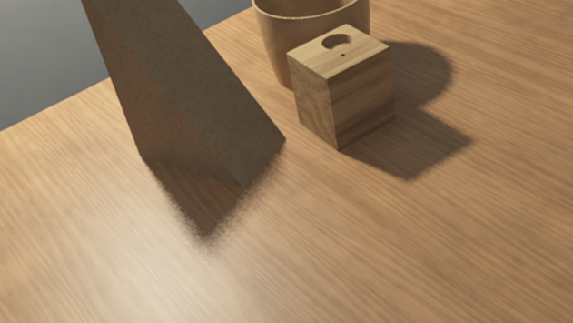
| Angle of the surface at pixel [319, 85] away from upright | 0 degrees |
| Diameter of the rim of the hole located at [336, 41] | 1.1 in |
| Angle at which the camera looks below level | 39 degrees |
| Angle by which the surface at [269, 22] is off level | 89 degrees |
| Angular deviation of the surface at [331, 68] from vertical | 90 degrees |
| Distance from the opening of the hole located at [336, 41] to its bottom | 0.3 in |
